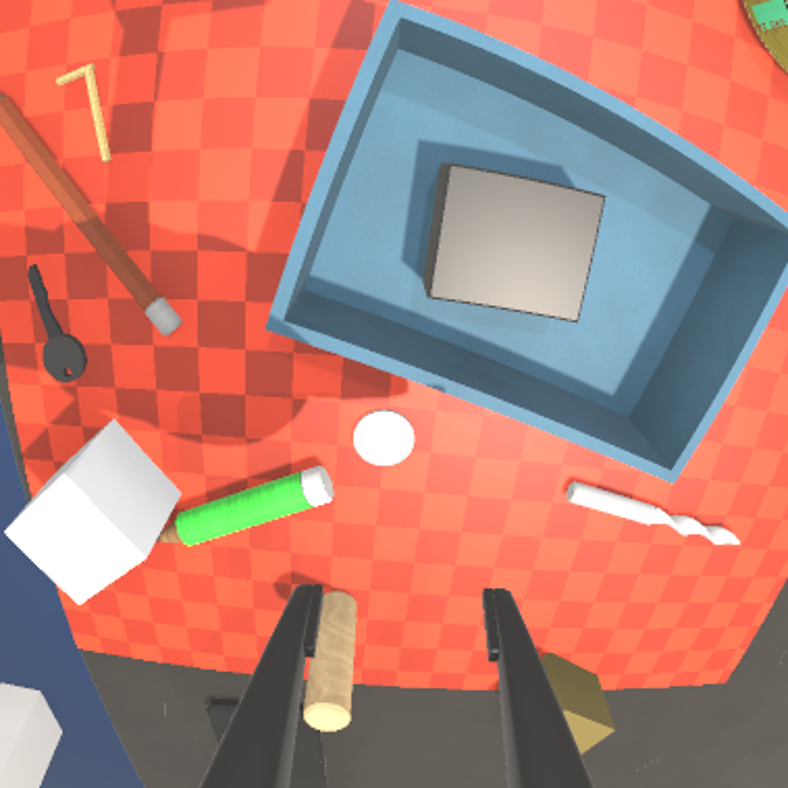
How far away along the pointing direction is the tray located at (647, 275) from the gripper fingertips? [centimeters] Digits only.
10.0

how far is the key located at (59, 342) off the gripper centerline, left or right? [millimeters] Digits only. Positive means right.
-140

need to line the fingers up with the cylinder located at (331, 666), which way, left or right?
left

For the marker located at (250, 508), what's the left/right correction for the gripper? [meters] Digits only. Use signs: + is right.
-0.063

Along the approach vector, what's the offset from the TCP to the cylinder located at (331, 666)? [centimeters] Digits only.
3.5

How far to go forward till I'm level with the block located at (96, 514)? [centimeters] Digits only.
4.2

